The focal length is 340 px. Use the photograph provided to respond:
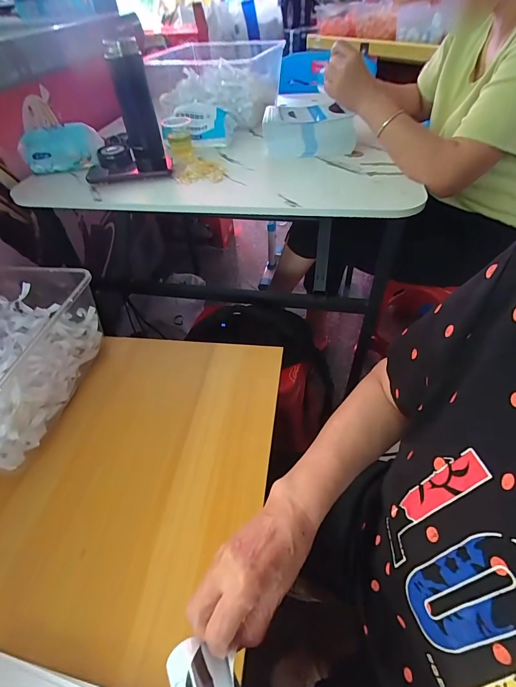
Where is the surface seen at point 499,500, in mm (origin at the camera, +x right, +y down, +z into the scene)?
(142, 92, 198)

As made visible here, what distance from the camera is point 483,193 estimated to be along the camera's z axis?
712 mm

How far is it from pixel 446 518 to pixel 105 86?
87.6 centimetres

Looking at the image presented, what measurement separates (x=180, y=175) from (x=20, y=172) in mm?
340

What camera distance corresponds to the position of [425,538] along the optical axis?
9.45 inches

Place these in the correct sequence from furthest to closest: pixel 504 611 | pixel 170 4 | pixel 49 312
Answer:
pixel 170 4
pixel 49 312
pixel 504 611

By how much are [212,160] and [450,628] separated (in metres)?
0.796

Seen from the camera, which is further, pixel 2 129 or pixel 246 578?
pixel 2 129

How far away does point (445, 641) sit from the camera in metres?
0.219

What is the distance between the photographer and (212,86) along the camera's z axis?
820 millimetres

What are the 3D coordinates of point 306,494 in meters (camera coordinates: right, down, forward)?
(0.047, 0.147, 0.329)

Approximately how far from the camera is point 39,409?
478 mm

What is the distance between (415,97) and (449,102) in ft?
0.411

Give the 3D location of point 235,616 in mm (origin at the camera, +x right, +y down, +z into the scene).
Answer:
(-17, 206, 255)

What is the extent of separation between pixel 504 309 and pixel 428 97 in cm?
103.5

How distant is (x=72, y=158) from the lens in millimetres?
699

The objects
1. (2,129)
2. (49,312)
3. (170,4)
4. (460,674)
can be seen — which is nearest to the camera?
(460,674)

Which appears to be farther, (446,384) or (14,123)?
(14,123)

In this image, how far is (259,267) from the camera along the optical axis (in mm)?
1740

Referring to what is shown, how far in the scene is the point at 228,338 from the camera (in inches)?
30.23

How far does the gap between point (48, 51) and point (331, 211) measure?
640 mm

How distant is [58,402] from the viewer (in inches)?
19.93

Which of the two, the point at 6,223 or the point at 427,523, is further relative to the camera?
the point at 6,223
